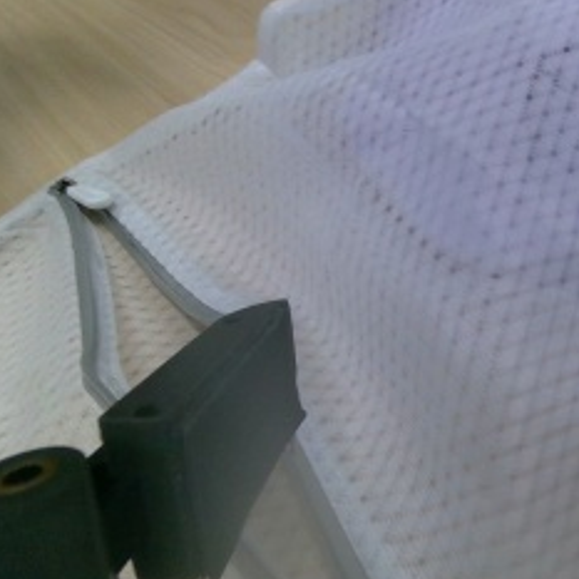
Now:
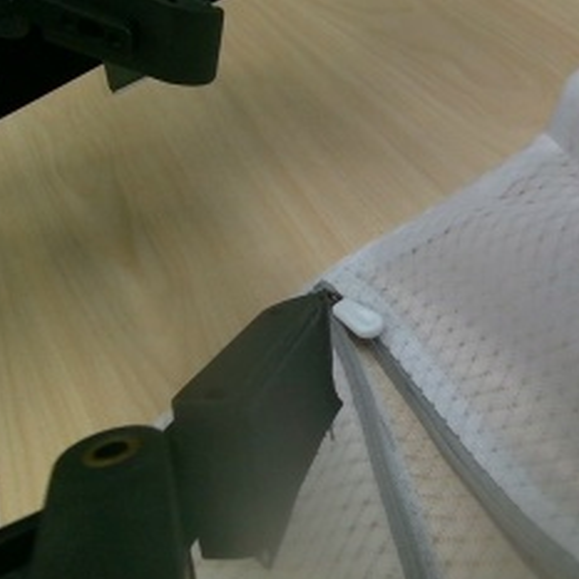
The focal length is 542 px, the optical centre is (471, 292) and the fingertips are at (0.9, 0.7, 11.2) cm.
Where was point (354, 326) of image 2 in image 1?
[82, 200]
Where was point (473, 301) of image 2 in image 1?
[195, 183]
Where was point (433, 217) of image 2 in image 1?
[164, 127]
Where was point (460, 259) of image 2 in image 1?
[185, 155]
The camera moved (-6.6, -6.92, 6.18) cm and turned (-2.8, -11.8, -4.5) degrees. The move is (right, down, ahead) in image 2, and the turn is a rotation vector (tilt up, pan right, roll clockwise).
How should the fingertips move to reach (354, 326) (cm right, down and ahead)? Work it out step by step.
Same point in image 1: (82, 200)
Lens distortion: small
Without the rotation = (82, 200) rotated by (2.8, 11.8, 4.5) degrees = (236, 161)
Disparity in y = 161 - 326 = -165 px
Pixels from centre = 161 - 292 = -131 px
Depth = (focal length × move down - pixels from centre × move ahead) / disparity = (542 × (-6.92) - (-131) × 6.18) / (-165) = (-3750.64 - (-809.58)) / (-165) = -2941.06 / (-165) = 17.8 cm
Right of the camera = (x - centre x) × depth / focal length = (354 - 471) × 17.8 / 542 = -3.8 cm
Down from the camera = (y - centre y) × depth / focal length = (326 - 292) × 17.8 / 542 = 1.1 cm
From the fingertips = (right, down, depth) - fingertips = (-3.8, 1.1, 17.8) - (0.9, 0.7, 11.2) = (-4.7, 0.4, 6.6) cm
Would the fingertips close on that exact spot? no
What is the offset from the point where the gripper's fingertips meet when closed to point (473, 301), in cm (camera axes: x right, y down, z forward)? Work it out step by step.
Same point in image 1: (195, 183)
Lens distortion: small
Without the rotation = (195, 183) rotated by (2.8, 11.8, 4.5) degrees = (331, 149)
Disparity in y = 149 - 301 = -152 px
Pixels from centre = 149 - 292 = -143 px
Depth = (focal length × move down - pixels from centre × move ahead) / disparity = (542 × (-6.92) - (-143) × 6.18) / (-152) = (-3750.64 - (-883.74)) / (-152) = -2866.9 / (-152) = 18.9 cm
Right of the camera = (x - centre x) × depth / focal length = (473 - 471) × 18.9 / 542 = 0.1 cm
Down from the camera = (y - centre y) × depth / focal length = (301 - 292) × 18.9 / 542 = 0.3 cm
From the fingertips = (right, down, depth) - fingertips = (0.1, 0.3, 18.9) - (0.9, 0.7, 11.2) = (-0.8, -0.4, 7.7) cm
Would the fingertips close on that exact spot? no
